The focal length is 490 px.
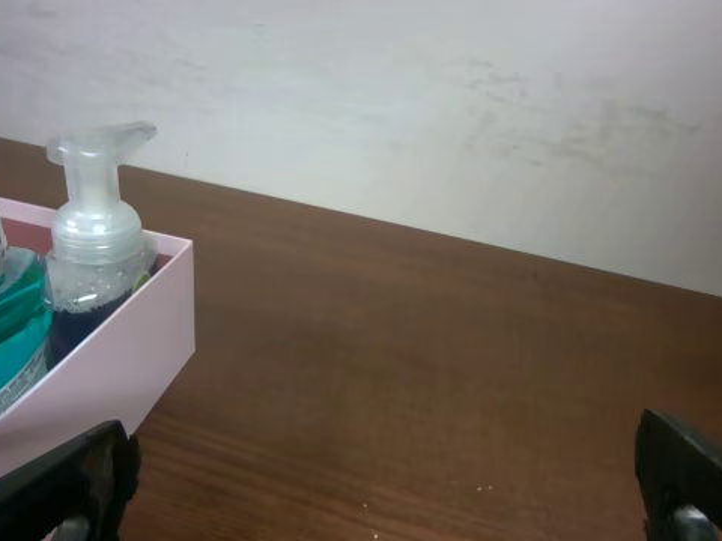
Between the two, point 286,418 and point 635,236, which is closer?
point 286,418

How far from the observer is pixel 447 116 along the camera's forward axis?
550 millimetres

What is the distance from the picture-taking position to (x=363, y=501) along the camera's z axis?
277 millimetres

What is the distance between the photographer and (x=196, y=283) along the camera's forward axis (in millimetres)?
442

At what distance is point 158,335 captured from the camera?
0.979 feet

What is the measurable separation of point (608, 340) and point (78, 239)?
444 mm

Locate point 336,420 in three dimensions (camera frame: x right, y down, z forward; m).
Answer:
(-0.016, 0.100, 0.327)

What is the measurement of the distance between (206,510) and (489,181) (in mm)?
458

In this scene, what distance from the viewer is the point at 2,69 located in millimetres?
632

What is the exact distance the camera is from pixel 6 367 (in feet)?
0.611

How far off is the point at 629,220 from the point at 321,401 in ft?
1.429

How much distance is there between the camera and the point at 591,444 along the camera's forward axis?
34.2 centimetres

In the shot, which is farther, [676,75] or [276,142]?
[276,142]

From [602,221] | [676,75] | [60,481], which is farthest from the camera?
[602,221]

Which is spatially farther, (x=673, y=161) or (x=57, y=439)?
(x=673, y=161)

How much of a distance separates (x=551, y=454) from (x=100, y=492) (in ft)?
1.022

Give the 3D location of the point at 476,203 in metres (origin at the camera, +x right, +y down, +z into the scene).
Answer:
(0.140, -0.081, 0.592)

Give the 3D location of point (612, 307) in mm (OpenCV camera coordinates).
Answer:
(271, 40, 521)

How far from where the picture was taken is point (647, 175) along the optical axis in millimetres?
536

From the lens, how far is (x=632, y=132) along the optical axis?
0.519 metres

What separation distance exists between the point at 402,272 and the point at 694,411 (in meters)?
0.282

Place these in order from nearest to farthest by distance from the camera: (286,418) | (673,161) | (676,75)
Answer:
(286,418) < (676,75) < (673,161)

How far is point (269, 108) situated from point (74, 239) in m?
0.389
